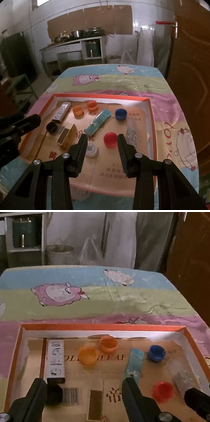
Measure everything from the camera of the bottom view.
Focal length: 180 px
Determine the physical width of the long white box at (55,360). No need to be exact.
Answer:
3 cm.
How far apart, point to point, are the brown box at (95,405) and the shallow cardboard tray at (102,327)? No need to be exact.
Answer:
14 cm.
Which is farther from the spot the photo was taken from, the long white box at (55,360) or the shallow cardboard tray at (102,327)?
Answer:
The shallow cardboard tray.
